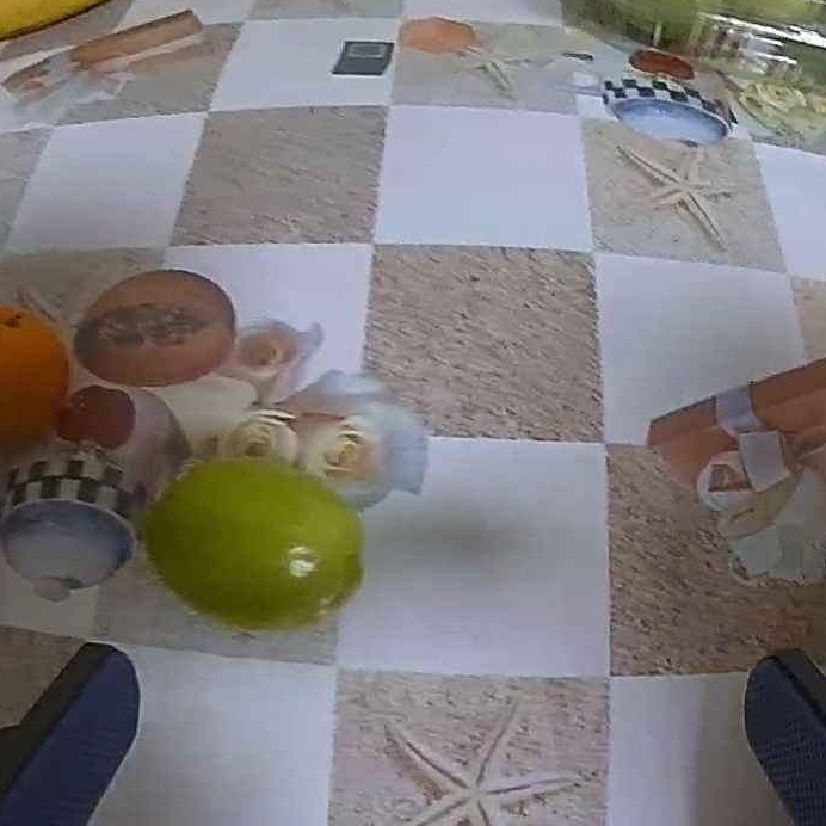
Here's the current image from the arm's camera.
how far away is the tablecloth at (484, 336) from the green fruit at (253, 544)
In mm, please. 91mm.
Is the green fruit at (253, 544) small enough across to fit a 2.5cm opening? No.
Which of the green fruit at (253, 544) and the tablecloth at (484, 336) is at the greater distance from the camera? The tablecloth.
